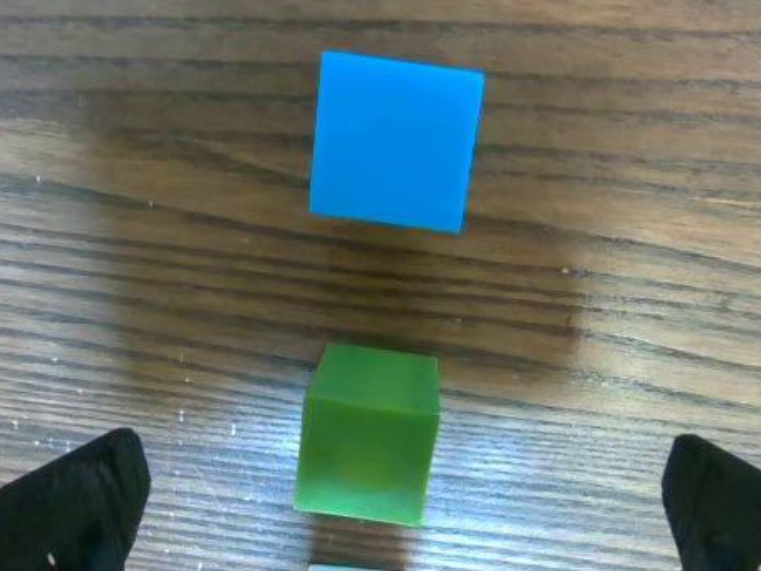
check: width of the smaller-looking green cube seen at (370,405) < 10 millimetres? no
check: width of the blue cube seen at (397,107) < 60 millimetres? yes
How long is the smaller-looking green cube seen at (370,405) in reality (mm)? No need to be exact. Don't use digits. thirty-five millimetres
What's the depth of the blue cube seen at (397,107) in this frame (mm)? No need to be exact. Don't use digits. eighty-five millimetres
